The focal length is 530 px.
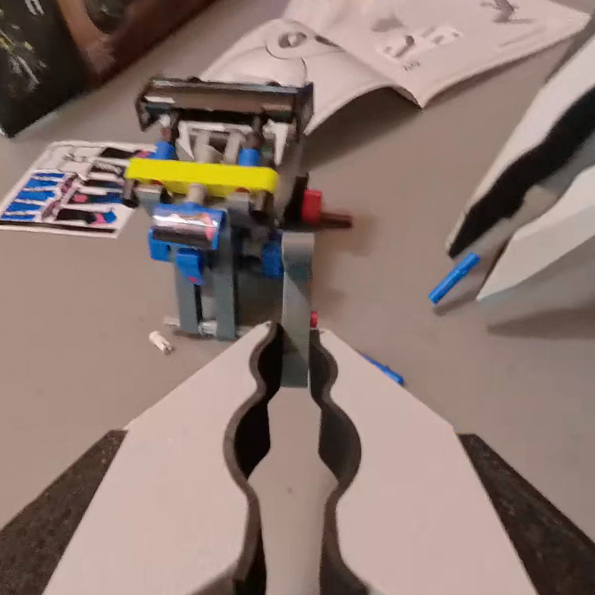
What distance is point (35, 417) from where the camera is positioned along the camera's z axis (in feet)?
0.684

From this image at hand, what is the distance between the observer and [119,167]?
32.3cm

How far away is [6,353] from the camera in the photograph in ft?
0.770

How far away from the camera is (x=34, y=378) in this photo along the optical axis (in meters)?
0.222

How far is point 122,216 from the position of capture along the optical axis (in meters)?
0.291

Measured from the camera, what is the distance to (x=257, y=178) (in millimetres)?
193

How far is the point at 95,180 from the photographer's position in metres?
0.317
